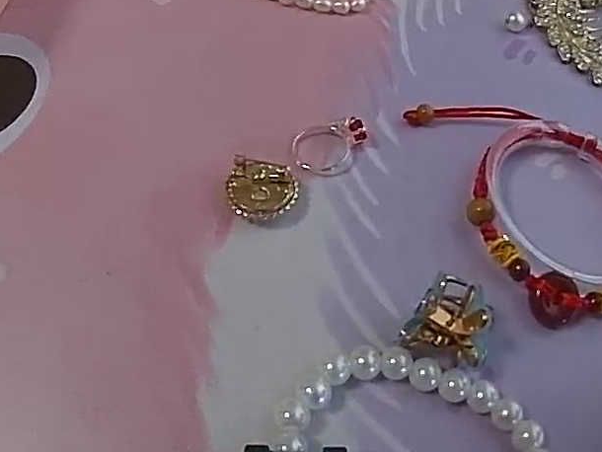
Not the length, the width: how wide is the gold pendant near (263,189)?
2.0 centimeters.
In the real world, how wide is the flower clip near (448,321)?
1.9 centimeters.
